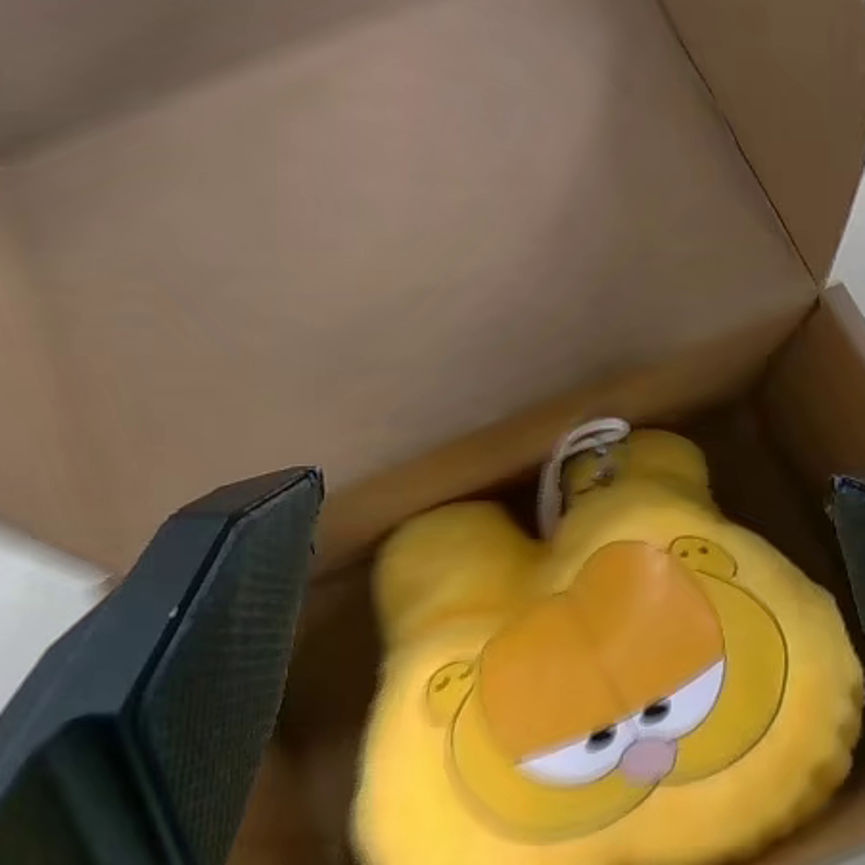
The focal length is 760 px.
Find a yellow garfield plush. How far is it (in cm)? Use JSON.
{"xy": [618, 704], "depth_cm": 14.8}
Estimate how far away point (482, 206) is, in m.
0.198
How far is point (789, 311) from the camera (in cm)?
17.7
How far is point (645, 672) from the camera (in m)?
0.149
